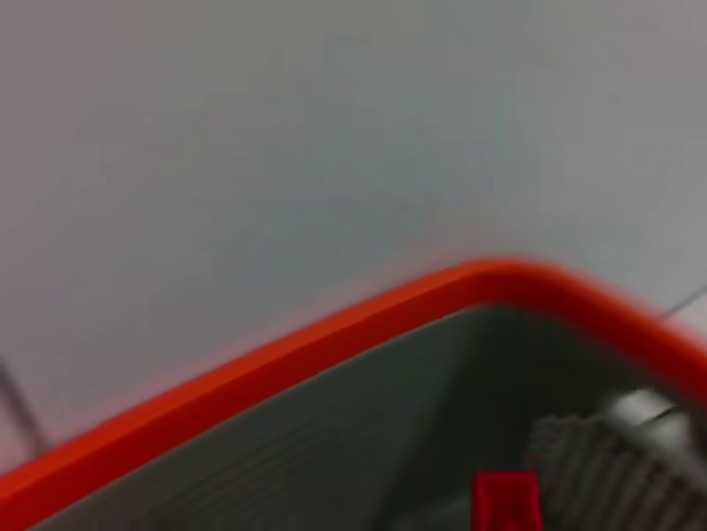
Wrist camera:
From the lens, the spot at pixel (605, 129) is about 364 mm away.
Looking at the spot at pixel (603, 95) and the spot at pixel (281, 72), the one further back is the spot at pixel (603, 95).
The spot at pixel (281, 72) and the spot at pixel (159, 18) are 44 mm apart.
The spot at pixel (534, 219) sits 358 mm from the camera.
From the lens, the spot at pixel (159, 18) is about 191 mm away.
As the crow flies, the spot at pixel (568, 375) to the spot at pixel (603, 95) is 143 mm.
